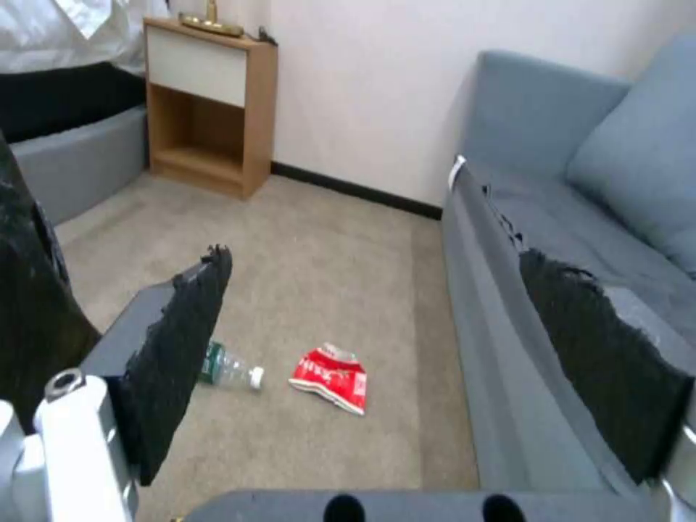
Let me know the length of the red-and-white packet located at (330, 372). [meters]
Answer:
Probably 0.155 meters.
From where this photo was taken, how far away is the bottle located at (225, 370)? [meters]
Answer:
About 0.734 meters from the camera.
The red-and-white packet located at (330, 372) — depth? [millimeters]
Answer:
Around 787 millimeters.
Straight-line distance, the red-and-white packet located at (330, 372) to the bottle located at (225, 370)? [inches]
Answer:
Just about 8.7 inches.
